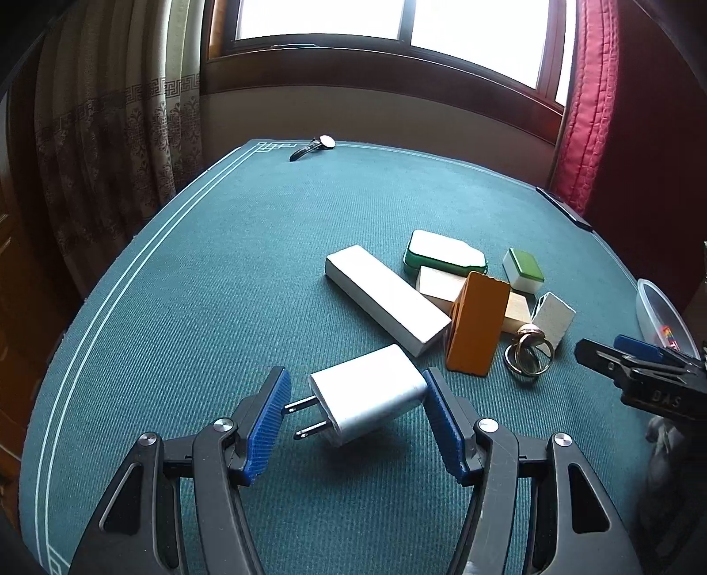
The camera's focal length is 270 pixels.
**Question:** How far apart are the green table @ x=220, y=265 and the wristwatch @ x=313, y=146 in real space, point to point, in centimetres? No need to be exact.
**Answer:** approx. 31 centimetres

**Question:** I need to know which of the orange block @ x=477, y=322 and the white charger plug @ x=371, y=396 is farther from the camera.
**Answer:** the orange block

**Question:** Could you work out the distance between the point at x=314, y=330 and the point at x=415, y=381, in centimetres? No need to be exact.
**Answer:** approx. 8 centimetres

**Question:** What's the depth to the long white block @ x=384, y=298, in centimetres? No need to be exact.
**Answer:** approx. 17 centimetres

**Question:** How much more remote from the camera is the wristwatch @ x=313, y=146 than the point at x=415, y=381, in centimetres? No need to be exact.
**Answer:** approx. 30 centimetres

